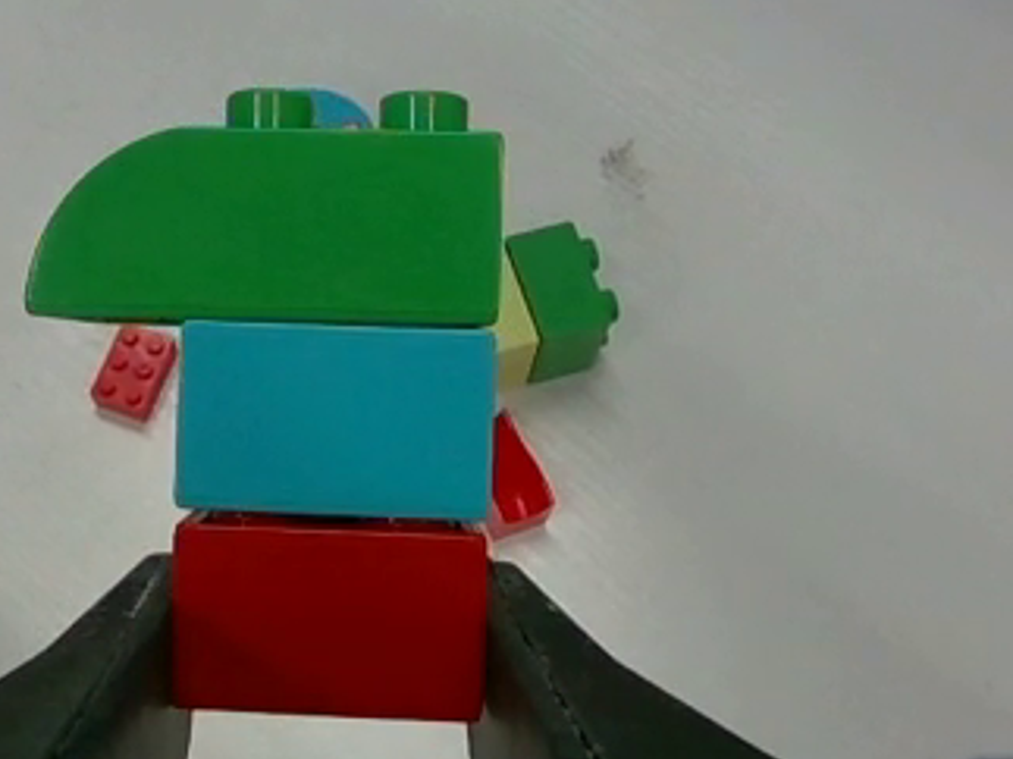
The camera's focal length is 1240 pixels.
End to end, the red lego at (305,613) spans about 3.1 centimeters.
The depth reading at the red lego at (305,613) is 12.3 centimeters.
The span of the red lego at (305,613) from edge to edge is 1.9 centimeters.
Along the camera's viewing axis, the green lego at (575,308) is 32.0 centimeters out.
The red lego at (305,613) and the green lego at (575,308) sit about 21.3 centimeters from each other.
